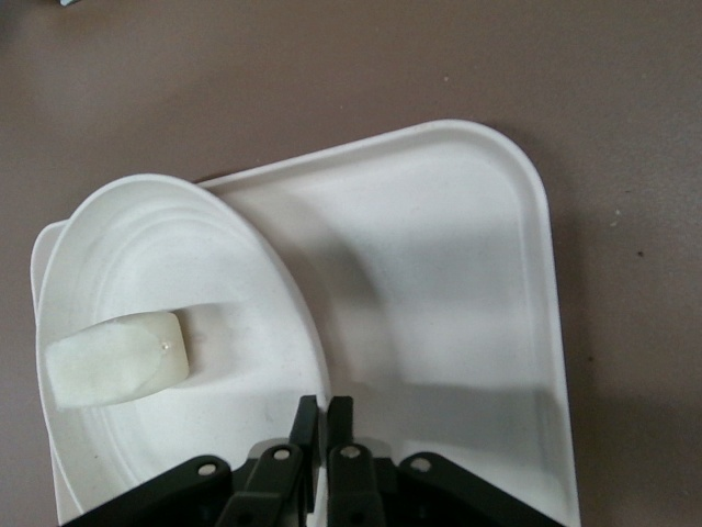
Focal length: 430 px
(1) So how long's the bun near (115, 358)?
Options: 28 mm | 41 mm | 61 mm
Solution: 61 mm
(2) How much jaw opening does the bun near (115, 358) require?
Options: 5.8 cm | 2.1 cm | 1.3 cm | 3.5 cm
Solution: 3.5 cm
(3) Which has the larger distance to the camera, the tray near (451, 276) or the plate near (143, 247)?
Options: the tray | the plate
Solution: the plate
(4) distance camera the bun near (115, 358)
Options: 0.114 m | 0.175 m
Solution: 0.175 m
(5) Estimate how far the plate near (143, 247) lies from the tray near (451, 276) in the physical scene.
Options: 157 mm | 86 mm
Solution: 157 mm
